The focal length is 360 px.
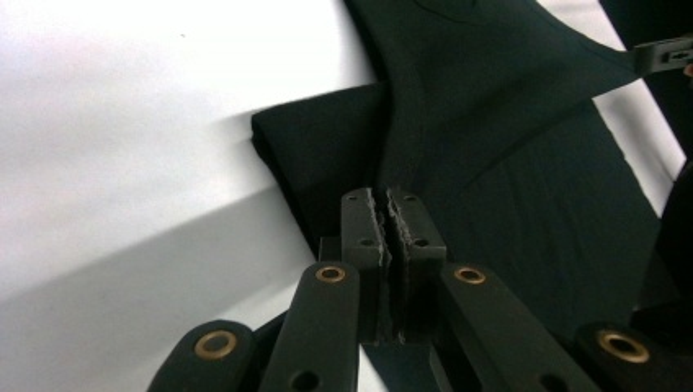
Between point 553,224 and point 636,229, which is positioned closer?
point 553,224

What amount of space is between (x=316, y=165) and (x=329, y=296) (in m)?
0.070

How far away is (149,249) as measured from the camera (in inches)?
4.02

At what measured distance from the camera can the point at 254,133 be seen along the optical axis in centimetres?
13.1

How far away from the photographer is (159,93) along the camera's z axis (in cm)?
11.6

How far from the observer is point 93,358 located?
88 mm

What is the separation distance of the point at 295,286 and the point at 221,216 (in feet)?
0.114

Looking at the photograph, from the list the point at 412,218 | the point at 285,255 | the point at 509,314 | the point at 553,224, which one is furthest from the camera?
the point at 553,224

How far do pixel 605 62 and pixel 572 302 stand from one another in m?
0.229

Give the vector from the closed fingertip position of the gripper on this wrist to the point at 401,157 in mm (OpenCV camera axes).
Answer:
(15, -25, 48)

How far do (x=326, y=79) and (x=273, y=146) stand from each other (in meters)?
0.046

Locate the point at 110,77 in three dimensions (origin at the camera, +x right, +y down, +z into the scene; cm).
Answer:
(-7.4, -3.7, 10.9)

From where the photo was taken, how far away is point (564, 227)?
0.793ft

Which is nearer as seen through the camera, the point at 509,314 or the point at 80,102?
the point at 509,314

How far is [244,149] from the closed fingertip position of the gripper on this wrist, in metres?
0.054

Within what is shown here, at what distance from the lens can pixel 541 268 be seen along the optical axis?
21.2 centimetres

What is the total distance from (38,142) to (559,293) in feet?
0.842

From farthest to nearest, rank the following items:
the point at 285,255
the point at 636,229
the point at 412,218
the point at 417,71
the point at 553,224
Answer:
the point at 636,229, the point at 553,224, the point at 417,71, the point at 285,255, the point at 412,218

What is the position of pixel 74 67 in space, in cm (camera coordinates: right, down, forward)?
(-8.1, -3.8, 10.5)

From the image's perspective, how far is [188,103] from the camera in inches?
4.76

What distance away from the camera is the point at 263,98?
0.452 ft

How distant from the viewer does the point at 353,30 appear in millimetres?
178

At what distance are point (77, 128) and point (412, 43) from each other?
166 millimetres

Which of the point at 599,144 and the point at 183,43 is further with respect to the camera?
the point at 599,144

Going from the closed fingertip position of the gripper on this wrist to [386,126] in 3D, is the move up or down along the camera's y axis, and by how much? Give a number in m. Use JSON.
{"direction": "up", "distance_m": 0.040}

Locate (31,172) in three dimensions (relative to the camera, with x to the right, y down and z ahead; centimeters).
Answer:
(-8.3, -0.6, 9.2)

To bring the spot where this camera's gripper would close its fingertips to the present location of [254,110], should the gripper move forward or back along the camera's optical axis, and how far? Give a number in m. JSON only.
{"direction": "forward", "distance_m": 0.021}
